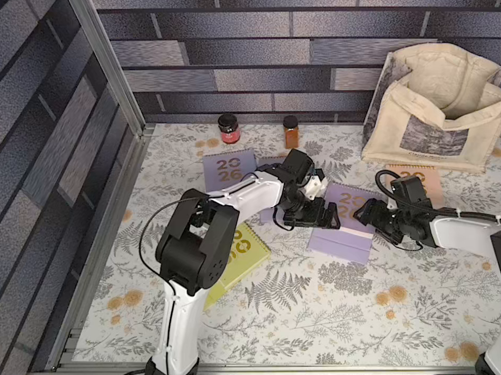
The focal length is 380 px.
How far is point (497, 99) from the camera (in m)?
0.924
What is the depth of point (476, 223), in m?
0.619
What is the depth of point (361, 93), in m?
1.193
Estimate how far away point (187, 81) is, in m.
1.144
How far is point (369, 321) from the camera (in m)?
0.852
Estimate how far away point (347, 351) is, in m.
0.814
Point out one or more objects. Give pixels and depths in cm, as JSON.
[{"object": "beige canvas tote bag", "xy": [446, 105], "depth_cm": 112.2}, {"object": "red-labelled dark jar", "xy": [229, 129], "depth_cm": 113.0}]
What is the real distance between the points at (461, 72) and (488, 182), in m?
0.325
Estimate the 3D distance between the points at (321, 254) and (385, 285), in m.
0.170
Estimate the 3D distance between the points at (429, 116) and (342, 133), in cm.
32.4
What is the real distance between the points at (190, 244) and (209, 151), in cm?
63.7
